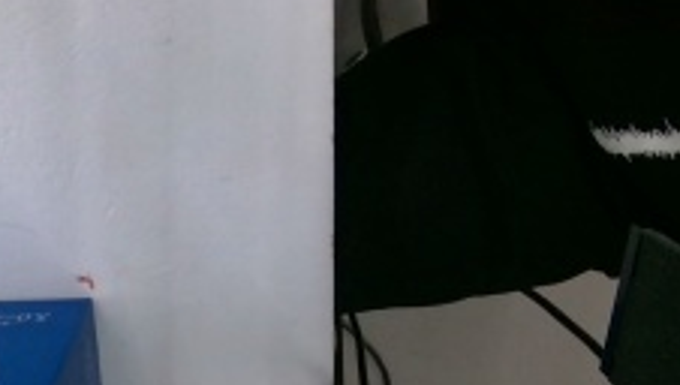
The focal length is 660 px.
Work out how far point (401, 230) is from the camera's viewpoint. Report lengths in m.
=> 0.472 m.
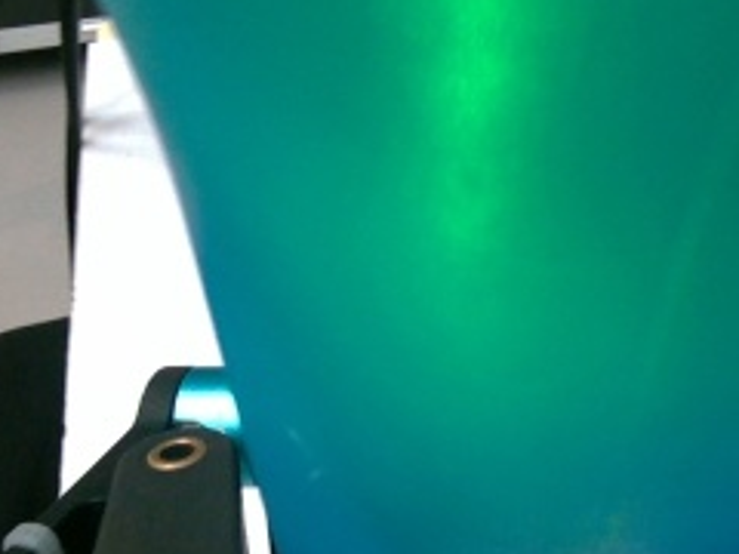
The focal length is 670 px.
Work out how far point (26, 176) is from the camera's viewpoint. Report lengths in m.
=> 1.515 m.
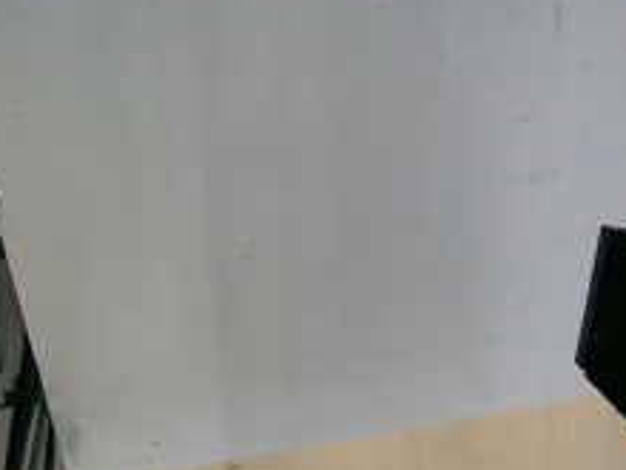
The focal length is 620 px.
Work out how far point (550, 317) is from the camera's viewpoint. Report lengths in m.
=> 0.311 m.
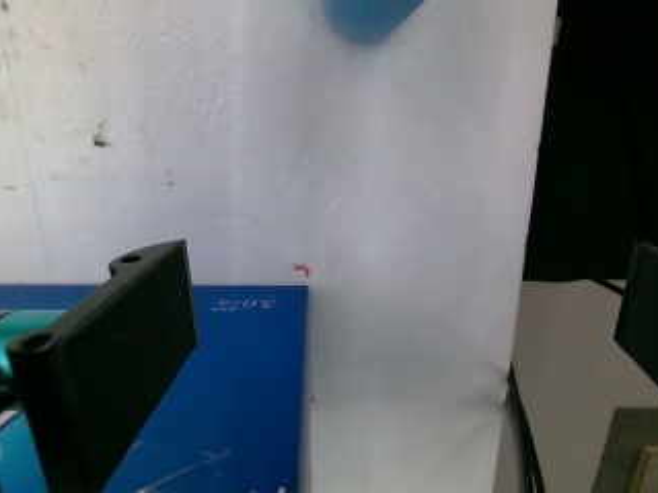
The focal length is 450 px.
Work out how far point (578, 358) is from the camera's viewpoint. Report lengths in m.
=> 1.064 m.
